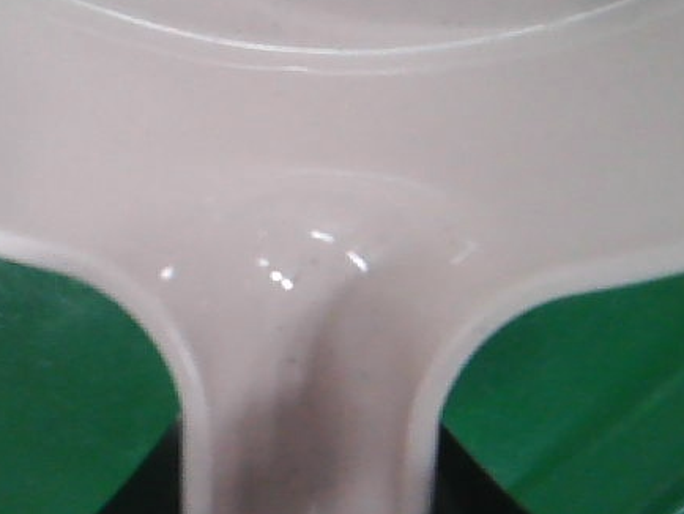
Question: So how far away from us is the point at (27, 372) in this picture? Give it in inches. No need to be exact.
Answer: 7 in

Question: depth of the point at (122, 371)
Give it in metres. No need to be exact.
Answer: 0.18 m

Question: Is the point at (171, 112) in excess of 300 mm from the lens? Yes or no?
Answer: no

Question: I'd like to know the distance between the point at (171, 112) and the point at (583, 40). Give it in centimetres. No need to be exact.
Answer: 6 cm

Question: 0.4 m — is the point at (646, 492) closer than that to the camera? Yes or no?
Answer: yes

